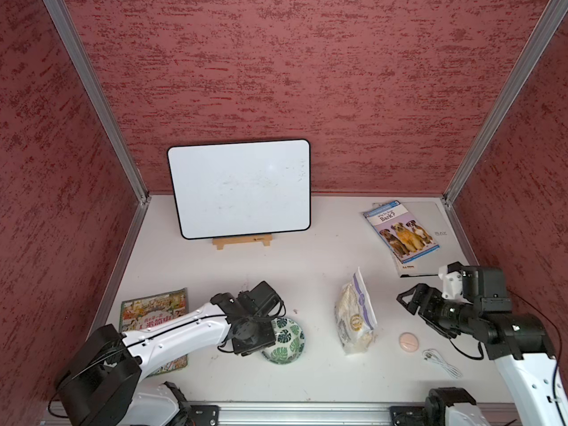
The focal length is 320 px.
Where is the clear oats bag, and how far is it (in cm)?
(356, 322), 76.7 cm
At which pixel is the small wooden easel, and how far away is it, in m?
(266, 239), 1.069 m
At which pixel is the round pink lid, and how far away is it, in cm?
(408, 341), 87.1 cm
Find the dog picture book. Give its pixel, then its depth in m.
(409, 242), 1.064 m
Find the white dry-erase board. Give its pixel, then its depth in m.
(227, 189), 0.975 m
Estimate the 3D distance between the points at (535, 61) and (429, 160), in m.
0.388
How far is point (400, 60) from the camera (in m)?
0.881
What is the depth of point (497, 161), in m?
1.015
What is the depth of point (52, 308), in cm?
78.5
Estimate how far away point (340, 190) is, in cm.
126.7
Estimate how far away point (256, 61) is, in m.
0.882
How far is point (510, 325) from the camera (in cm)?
48.2
